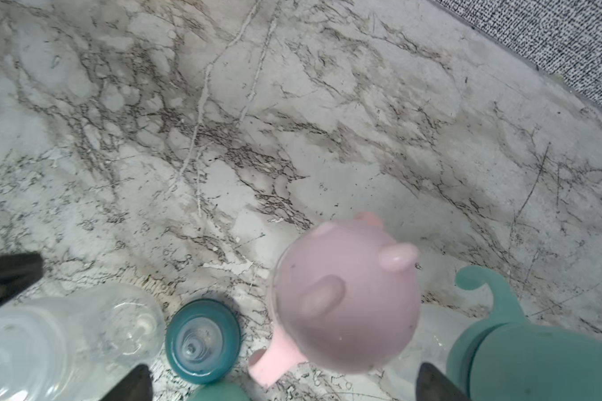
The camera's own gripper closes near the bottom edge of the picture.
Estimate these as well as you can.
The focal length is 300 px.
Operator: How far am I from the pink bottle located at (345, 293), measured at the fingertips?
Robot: The pink bottle located at (345, 293) sits 36 mm from the gripper's fingertips.
